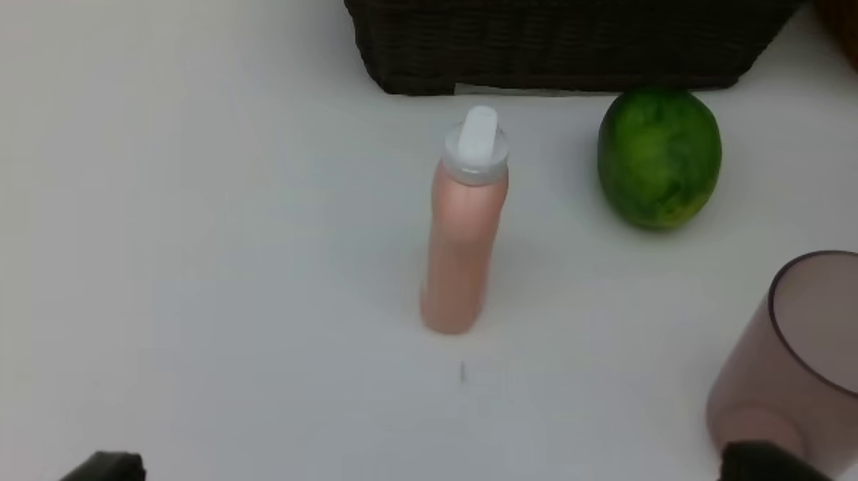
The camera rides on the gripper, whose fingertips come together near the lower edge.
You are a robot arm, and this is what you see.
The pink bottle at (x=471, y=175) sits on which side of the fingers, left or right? right
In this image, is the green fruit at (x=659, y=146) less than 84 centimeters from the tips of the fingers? yes
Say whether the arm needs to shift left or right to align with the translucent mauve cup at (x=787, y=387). right
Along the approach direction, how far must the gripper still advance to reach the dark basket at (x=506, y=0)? roughly 15 inches
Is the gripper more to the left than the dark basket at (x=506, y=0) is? yes
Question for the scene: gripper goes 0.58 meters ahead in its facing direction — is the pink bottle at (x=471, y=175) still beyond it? no
